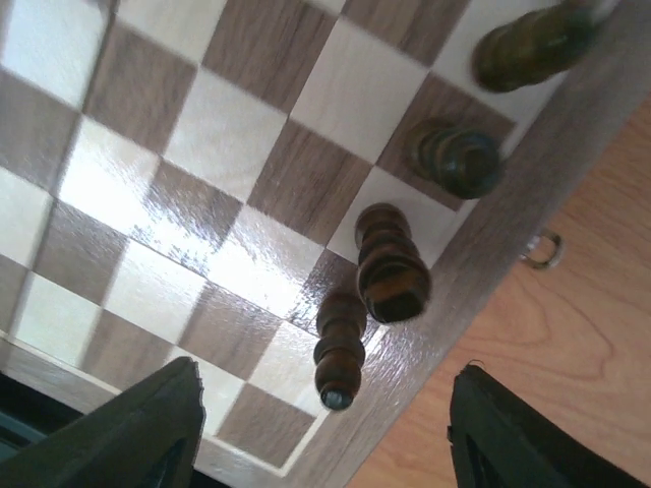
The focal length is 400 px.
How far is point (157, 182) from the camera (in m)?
0.13
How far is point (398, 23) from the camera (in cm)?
10.9
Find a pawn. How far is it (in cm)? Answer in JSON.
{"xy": [340, 355], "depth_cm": 10.6}
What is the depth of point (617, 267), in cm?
14.9
